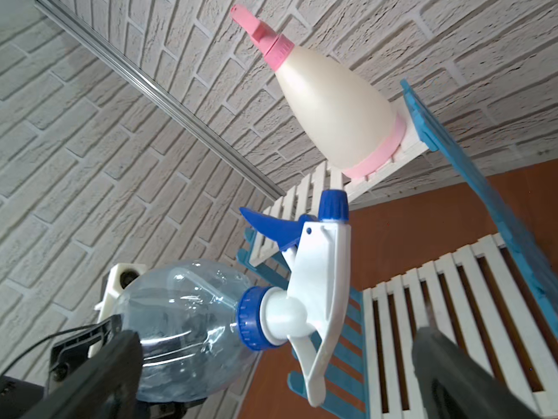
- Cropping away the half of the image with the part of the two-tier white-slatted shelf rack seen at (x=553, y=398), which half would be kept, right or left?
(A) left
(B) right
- A
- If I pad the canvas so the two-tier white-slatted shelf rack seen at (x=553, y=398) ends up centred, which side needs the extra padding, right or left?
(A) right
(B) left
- A
